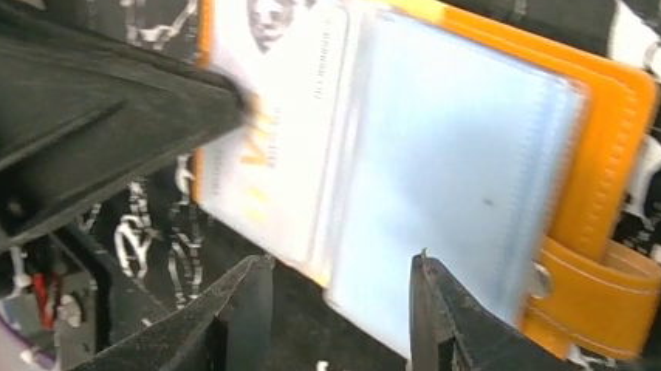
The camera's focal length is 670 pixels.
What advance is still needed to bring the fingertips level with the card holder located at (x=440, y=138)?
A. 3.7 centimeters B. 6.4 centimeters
A.
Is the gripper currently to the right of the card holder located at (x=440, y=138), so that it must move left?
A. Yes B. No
B.
